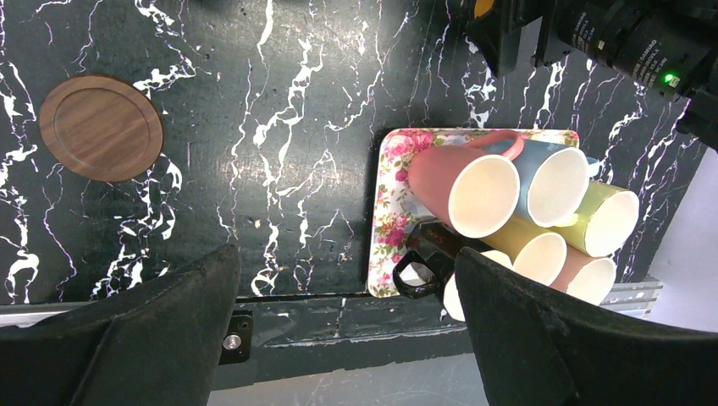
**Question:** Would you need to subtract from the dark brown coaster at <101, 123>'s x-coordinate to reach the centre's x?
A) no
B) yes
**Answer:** A

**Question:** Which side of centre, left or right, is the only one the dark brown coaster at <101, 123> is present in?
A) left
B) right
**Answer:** A

